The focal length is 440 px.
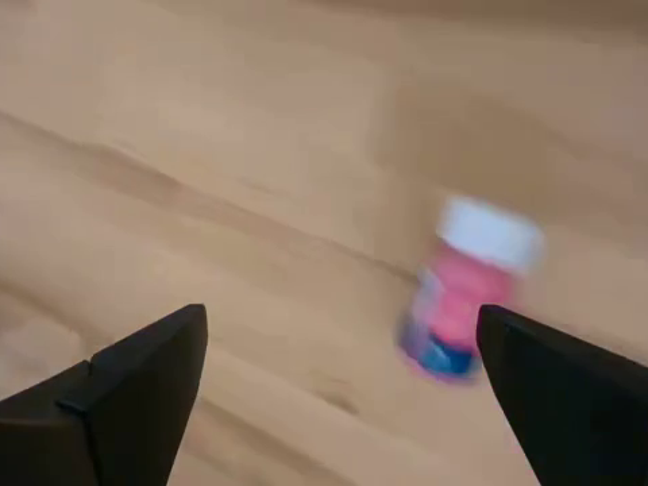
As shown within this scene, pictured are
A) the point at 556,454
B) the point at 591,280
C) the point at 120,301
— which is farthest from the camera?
the point at 120,301

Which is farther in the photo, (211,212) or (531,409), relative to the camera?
(211,212)

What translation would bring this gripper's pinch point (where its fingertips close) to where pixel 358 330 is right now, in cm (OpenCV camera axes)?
(1.3, 2.9, 13.2)

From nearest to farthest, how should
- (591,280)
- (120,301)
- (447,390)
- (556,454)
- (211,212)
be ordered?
(556,454) → (591,280) → (447,390) → (211,212) → (120,301)

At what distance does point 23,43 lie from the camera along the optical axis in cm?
27.9

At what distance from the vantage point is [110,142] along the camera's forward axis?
0.272 metres

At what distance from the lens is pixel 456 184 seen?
0.688ft

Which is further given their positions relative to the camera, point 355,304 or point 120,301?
point 120,301

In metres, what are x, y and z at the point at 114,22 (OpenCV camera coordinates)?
(-0.124, -0.131, 0.253)

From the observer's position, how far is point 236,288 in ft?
0.859

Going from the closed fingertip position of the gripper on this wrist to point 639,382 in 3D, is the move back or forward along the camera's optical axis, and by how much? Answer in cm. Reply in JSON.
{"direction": "back", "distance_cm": 4.2}

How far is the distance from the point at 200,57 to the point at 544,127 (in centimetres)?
17.9

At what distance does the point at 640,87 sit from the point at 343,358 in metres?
0.185

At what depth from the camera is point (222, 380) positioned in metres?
0.280

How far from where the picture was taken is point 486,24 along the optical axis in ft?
0.631

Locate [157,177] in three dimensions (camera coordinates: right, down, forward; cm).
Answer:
(-10.3, -4.0, 26.6)

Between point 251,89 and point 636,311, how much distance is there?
0.694 ft

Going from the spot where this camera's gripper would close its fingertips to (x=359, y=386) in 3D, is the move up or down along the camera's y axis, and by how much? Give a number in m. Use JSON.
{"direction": "down", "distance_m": 0.062}

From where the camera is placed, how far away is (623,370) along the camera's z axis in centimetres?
7.2

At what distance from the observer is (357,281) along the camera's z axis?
23.6 centimetres

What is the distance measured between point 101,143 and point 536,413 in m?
0.280

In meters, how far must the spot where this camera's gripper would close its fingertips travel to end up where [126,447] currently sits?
0.058

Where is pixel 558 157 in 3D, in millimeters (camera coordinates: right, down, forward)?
(102, -37, 194)

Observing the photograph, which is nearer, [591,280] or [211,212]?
[591,280]

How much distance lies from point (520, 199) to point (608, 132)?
42 mm

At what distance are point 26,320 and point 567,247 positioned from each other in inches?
14.72

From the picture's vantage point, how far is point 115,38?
0.838ft
